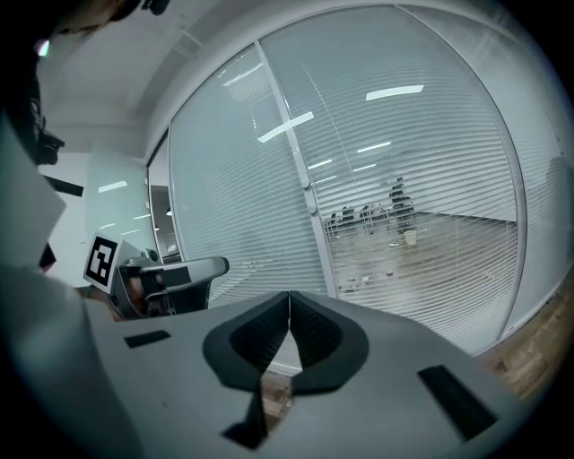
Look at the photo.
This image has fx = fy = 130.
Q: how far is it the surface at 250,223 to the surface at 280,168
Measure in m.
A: 0.288
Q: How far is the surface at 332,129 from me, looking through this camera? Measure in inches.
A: 17.3
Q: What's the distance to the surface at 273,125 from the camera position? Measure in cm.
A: 53.3
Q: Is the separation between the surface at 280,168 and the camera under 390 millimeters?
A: no
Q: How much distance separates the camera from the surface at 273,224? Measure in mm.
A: 591
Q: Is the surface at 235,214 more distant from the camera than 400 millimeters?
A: yes
